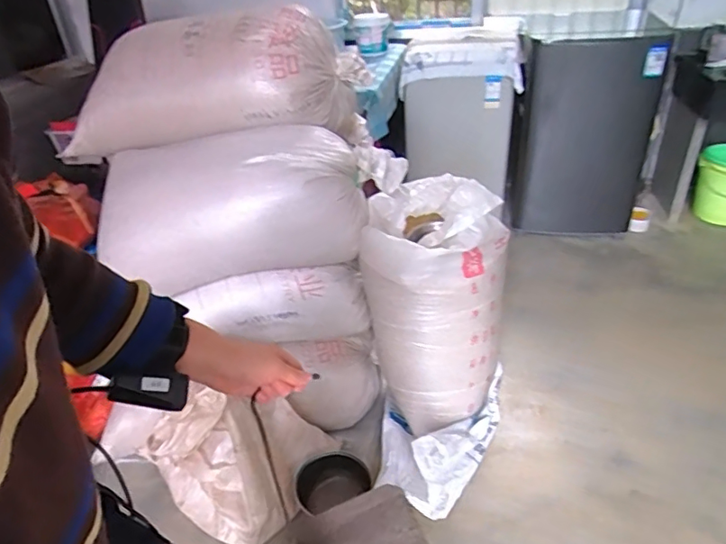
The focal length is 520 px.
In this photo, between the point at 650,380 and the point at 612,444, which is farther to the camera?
the point at 650,380

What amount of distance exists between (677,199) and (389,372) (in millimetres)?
1747

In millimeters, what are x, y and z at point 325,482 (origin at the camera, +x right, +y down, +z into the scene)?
(-100, 564, 1383)

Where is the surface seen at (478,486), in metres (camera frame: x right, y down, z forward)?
(0.303, 0.562, 1.351)

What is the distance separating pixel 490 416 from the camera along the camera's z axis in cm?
151.5

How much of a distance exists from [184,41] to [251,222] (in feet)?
1.729

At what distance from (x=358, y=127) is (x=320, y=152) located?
34.9 centimetres

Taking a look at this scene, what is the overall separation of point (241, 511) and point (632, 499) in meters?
0.981

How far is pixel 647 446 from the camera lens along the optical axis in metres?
1.421

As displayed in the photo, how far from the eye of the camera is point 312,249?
1.255 m

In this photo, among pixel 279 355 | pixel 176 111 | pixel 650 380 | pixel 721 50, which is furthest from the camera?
pixel 721 50

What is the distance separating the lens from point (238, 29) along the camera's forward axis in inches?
50.29

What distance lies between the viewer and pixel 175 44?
4.403 feet

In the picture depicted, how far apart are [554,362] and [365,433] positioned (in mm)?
701

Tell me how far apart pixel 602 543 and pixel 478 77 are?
163.3 cm

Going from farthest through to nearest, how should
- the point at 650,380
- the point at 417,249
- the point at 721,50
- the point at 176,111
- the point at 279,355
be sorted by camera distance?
1. the point at 721,50
2. the point at 650,380
3. the point at 176,111
4. the point at 417,249
5. the point at 279,355

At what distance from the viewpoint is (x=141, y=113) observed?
53.35 inches

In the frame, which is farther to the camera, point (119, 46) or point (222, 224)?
point (119, 46)

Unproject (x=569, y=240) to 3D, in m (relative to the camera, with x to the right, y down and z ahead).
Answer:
(0.905, -0.140, 2.260)

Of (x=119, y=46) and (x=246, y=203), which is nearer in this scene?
(x=246, y=203)

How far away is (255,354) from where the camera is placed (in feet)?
1.842

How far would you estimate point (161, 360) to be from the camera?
1.627ft

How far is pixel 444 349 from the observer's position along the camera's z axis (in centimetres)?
136.1
